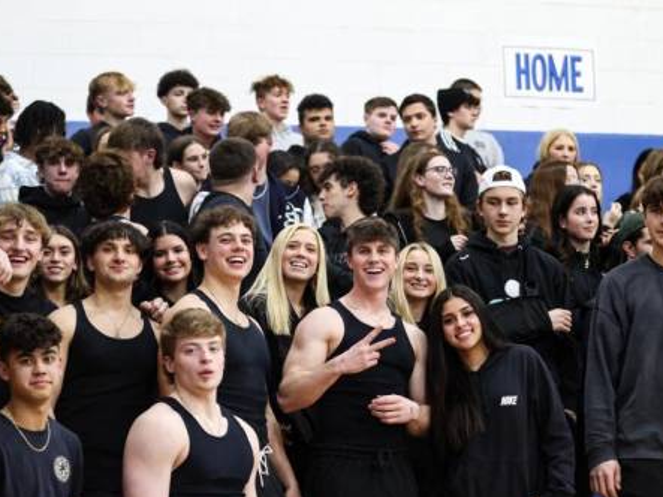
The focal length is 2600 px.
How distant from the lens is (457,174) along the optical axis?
1448 centimetres

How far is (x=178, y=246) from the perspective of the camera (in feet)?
33.4

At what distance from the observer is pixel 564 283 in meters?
11.3

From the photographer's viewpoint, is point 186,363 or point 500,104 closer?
point 186,363

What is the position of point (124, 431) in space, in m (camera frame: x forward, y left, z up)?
(9.09, 0.72, -0.64)

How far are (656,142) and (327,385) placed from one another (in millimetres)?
10638

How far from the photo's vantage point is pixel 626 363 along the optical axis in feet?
33.1

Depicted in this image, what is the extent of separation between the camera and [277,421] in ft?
32.5

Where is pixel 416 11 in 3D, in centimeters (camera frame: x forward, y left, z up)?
(1949, -64, 178)

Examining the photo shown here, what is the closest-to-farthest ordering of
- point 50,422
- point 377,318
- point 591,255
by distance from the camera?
point 50,422
point 377,318
point 591,255

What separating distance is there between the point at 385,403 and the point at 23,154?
3.31 meters

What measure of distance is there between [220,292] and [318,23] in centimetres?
981

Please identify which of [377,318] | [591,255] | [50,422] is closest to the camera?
[50,422]

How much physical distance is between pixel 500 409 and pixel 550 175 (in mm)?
3126

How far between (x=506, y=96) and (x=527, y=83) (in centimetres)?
20

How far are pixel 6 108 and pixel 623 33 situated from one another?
25.8 feet

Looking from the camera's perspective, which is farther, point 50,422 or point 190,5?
point 190,5

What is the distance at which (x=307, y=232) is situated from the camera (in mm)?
10326

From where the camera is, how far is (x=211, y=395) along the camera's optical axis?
29.0 ft

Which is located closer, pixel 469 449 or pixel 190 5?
pixel 469 449

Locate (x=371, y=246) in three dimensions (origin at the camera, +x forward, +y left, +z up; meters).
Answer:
(10.03, -0.16, 0.01)

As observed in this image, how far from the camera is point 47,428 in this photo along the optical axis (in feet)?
27.6

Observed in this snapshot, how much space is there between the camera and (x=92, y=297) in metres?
9.43
